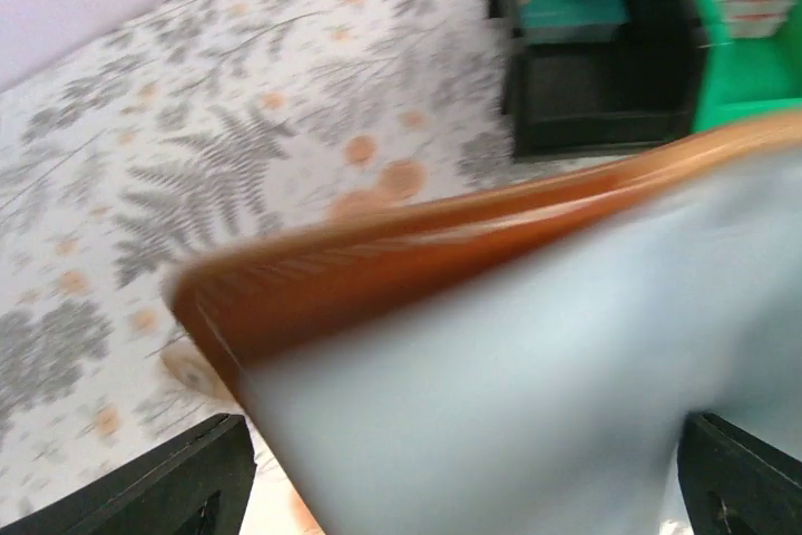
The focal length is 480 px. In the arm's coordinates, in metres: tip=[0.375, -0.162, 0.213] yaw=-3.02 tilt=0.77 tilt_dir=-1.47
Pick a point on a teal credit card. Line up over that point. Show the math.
Teal credit card: at (585, 27)
Going straight down, the gripper lands at: (466, 440)
Offset right in the image: about 0.096 m
Offset up in the image: about 0.293 m
Image right, in the arm's axes = (cos(yaw), sin(yaw)) = (cos(-3.02), sin(-3.02)) = (-0.993, -0.121)
Image up, in the arm's axes = (-sin(yaw), cos(yaw)) = (0.121, -0.993)
Move = offset right * image right + offset up * image up = 0.096 * (-0.993, -0.121) + 0.293 * (0.121, -0.993) = (-0.060, -0.303) m
New position = tip + move = (0.375, -0.162) + (-0.060, -0.303) = (0.315, -0.465) m
Distance to move = sqrt((-0.060)^2 + (-0.303)^2) = 0.309 m
Lined up already (within 0.02 m)? 0.309 >= 0.02, so no
